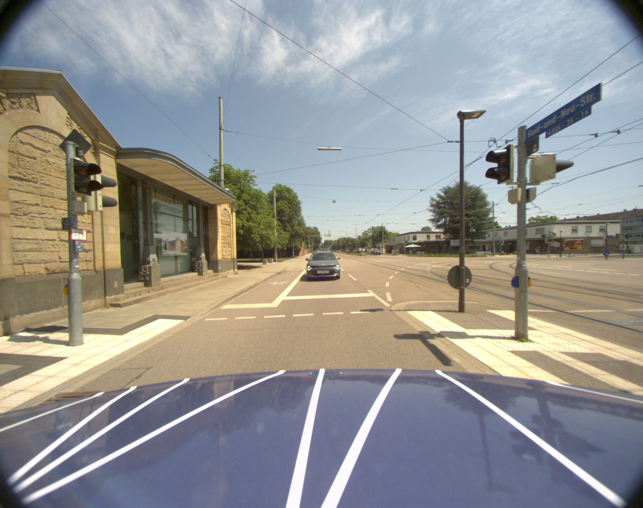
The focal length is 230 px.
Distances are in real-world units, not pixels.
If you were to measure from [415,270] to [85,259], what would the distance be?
1602 cm

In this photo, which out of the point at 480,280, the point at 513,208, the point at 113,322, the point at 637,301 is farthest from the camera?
the point at 480,280

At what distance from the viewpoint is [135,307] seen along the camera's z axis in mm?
6545

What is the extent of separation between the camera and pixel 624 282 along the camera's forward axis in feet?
31.8

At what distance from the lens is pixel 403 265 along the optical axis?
20.7 m

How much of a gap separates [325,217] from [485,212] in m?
37.1

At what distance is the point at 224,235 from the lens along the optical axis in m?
13.8

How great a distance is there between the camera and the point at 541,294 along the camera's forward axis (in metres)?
7.61

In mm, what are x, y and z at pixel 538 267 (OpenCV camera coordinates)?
(16281, 817, 16997)

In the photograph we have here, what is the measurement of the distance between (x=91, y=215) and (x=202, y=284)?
669cm

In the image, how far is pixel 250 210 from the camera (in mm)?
18854

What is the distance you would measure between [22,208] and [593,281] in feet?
61.7

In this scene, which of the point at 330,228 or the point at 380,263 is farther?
the point at 330,228

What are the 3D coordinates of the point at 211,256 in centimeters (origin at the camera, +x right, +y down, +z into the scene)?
(-620, 2, 1255)

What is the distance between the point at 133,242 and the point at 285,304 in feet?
18.4

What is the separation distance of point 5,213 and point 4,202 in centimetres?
20

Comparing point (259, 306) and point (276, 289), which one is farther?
point (276, 289)

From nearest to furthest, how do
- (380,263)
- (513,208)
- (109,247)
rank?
1. (513,208)
2. (109,247)
3. (380,263)

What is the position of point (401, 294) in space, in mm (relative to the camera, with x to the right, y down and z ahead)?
(2702, 1308, 7741)

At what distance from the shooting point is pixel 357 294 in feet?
26.3

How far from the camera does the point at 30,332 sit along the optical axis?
445 centimetres

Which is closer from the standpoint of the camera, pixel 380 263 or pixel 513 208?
pixel 513 208

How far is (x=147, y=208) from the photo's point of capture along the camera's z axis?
7.69m
